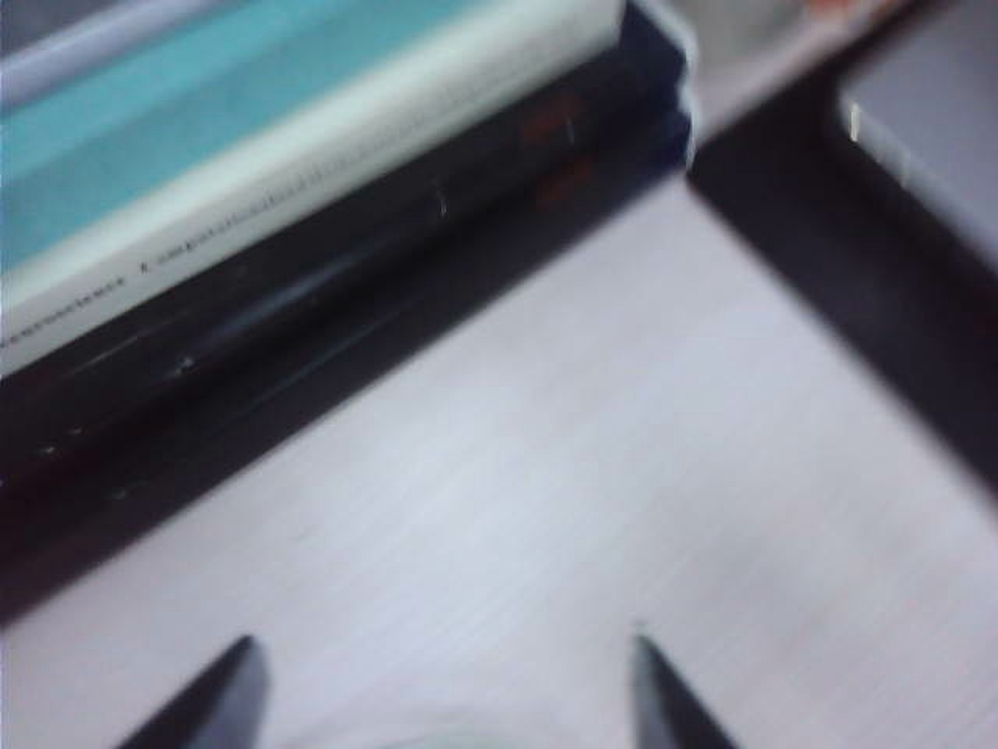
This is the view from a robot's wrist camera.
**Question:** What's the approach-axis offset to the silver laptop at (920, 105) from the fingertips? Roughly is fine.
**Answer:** 22 centimeters

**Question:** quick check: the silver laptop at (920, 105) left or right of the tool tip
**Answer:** right

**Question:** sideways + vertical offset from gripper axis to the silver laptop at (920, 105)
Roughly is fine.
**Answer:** right: 16 centimeters, up: 4 centimeters

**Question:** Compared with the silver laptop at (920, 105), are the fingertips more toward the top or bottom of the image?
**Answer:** bottom

